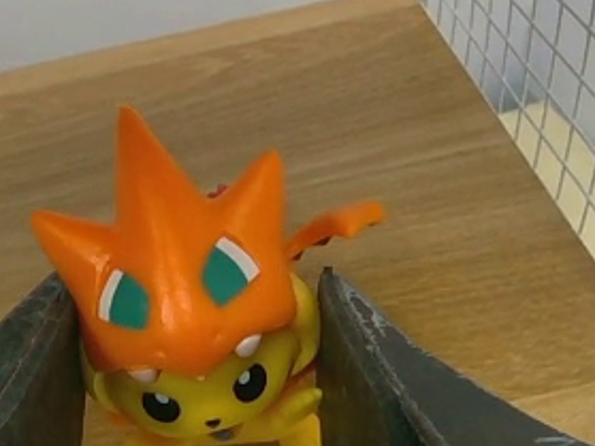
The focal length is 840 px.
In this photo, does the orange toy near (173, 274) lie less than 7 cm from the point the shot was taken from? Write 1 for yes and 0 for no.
0

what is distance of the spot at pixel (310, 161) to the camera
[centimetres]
Around 23.4 cm.

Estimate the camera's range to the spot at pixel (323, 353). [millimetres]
Around 104 mm.

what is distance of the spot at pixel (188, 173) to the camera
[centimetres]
Around 23.5 cm.

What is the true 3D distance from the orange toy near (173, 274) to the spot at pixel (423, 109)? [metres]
Around 0.142 m.

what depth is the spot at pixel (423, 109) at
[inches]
Around 9.7 in.

